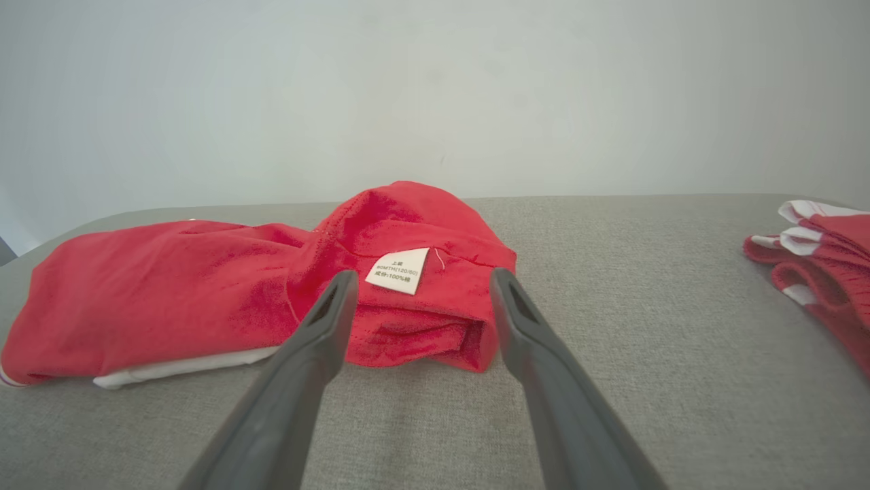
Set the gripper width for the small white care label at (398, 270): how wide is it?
Probably around 2.5 centimeters.
